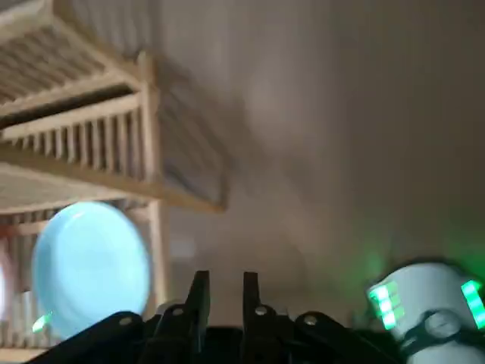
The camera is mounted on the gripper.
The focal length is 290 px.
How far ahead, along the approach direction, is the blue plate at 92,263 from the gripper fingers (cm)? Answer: 22.2
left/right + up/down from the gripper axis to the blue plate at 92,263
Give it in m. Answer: left by 0.193 and down by 0.078
